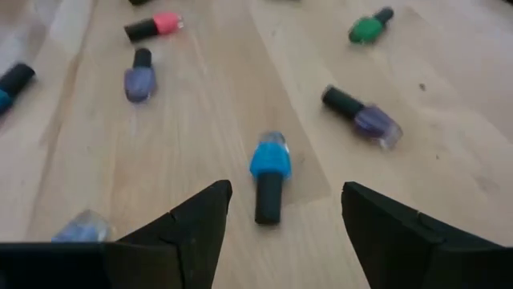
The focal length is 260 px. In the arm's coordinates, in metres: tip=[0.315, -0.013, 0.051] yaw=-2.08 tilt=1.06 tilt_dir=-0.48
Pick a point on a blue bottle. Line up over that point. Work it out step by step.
Blue bottle: at (269, 167)
Where the gripper would land: (281, 237)
Offset right in the picture ≈ -0.005 m
Offset up in the picture ≈ 0.037 m
Picture right, in the arm's axes = (cos(yaw), sin(yaw)) = (cos(-2.08), sin(-2.08)) = (-0.487, -0.873)
Picture up, in the arm's axes = (-sin(yaw), cos(yaw)) = (0.873, -0.487)
Move = offset right · picture right + offset up · picture up = -0.005 · (-0.487, -0.873) + 0.037 · (0.873, -0.487) = (0.035, -0.014) m
Goal = tip + move = (0.315, -0.013) + (0.035, -0.014) = (0.350, -0.027) m
Length of the move = √(0.035² + (-0.014)²) = 0.038 m
Lined up to begin with (within 0.02 m)? 0.038 ≥ 0.02, so no
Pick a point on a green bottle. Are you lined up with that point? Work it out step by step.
Green bottle: at (369, 26)
Where the gripper would land: (281, 237)
Offset right in the picture ≈ 0.100 m
Offset up in the picture ≈ 0.202 m
Picture right, in the arm's axes = (cos(yaw), sin(yaw)) = (cos(-2.08), sin(-2.08)) = (-0.487, -0.873)
Picture up, in the arm's axes = (-sin(yaw), cos(yaw)) = (0.873, -0.487)
Move = offset right · picture right + offset up · picture up = 0.100 · (-0.487, -0.873) + 0.202 · (0.873, -0.487) = (0.128, -0.186) m
Goal = tip + move = (0.315, -0.013) + (0.128, -0.186) = (0.443, -0.199) m
Length of the move = √(0.128² + (-0.186)²) = 0.226 m
Lined up (within 0.02 m)? 0.226 ≥ 0.02, so no
